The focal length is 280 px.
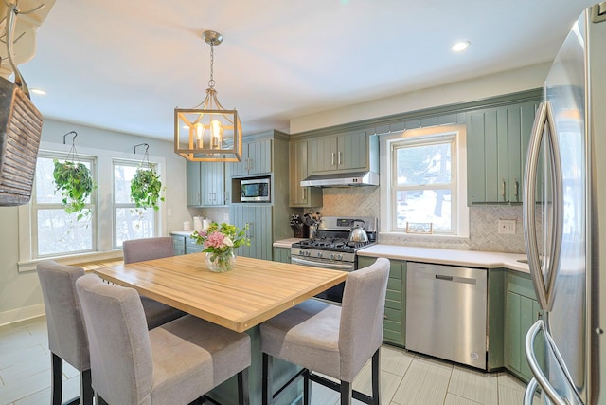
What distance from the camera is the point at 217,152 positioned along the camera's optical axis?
73.5 inches

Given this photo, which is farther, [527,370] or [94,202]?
[94,202]

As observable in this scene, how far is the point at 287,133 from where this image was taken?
400cm

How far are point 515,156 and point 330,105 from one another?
1.96 meters

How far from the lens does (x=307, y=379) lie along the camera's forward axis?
1826 millimetres

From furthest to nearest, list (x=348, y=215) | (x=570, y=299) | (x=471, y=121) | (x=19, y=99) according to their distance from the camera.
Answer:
(x=348, y=215) → (x=471, y=121) → (x=570, y=299) → (x=19, y=99)

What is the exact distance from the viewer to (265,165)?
12.1ft

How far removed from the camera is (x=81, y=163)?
12.6ft

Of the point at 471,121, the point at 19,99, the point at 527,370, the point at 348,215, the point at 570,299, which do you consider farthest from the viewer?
the point at 348,215

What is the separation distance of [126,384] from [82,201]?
361 cm

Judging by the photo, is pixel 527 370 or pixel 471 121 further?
pixel 471 121

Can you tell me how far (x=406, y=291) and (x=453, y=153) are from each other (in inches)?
62.0

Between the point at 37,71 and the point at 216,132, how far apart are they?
1.87 m

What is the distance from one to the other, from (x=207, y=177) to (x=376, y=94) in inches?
125

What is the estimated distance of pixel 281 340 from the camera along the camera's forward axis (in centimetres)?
150

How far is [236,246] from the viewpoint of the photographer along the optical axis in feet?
6.64

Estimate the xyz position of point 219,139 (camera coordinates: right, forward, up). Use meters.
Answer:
(-0.58, 1.92, 0.44)

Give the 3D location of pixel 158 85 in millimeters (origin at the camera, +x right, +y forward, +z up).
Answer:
(-1425, 2721, 1149)

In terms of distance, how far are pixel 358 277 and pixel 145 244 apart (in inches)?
90.6

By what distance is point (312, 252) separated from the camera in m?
3.09

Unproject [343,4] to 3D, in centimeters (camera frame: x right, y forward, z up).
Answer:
(24, 163, 117)

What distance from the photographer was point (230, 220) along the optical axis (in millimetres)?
4105

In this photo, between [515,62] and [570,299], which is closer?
[570,299]
